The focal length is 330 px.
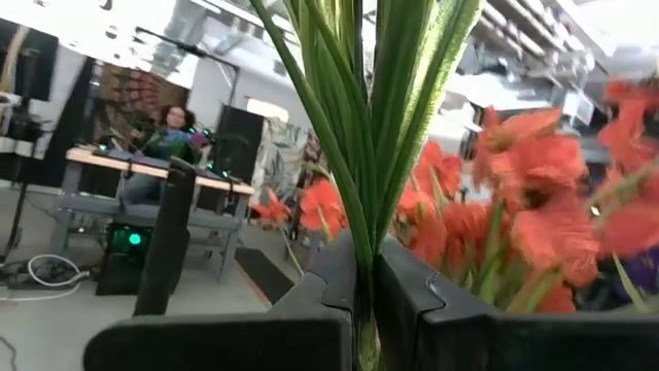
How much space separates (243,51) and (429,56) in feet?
12.817

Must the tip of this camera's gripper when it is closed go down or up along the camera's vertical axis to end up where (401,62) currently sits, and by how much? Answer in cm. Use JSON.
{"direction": "up", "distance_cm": 5.3}

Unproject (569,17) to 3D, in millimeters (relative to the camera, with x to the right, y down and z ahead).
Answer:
(2020, -1462, 2809)

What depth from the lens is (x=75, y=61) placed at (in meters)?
2.581

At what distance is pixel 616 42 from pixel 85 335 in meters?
4.556

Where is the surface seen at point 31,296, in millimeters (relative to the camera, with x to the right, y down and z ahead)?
(-1743, 622, 1909)

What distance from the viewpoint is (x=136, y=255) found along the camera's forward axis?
7.227 ft

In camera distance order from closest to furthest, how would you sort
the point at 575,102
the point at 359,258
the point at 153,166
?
the point at 359,258
the point at 153,166
the point at 575,102

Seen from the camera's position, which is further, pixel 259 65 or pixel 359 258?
pixel 259 65

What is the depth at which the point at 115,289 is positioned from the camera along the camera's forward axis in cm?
213.4

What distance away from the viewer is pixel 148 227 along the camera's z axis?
2.200 m

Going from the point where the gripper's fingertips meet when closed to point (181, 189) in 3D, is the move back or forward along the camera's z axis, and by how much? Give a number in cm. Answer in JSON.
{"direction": "forward", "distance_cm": 149.0}

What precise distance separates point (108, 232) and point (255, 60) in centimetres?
238.1

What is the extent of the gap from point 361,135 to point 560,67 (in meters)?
4.303

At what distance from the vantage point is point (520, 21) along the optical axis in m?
2.961

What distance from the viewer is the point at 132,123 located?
2802 mm

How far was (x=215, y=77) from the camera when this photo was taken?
10.989 ft

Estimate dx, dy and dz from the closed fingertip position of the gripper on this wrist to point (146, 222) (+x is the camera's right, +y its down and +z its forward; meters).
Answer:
(-1.217, 0.198, 2.040)

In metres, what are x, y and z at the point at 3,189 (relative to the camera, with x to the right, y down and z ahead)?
(-2.439, 0.003, 2.448)

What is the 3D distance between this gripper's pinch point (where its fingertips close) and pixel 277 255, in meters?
4.061

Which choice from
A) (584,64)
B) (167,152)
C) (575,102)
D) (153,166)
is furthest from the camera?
(575,102)

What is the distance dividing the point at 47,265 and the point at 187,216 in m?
1.251

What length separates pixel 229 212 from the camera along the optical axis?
2.650 metres

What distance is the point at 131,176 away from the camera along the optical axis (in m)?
2.185

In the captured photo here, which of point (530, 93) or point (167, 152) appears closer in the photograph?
point (167, 152)

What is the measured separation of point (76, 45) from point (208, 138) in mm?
1316

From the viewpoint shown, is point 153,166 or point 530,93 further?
point 530,93
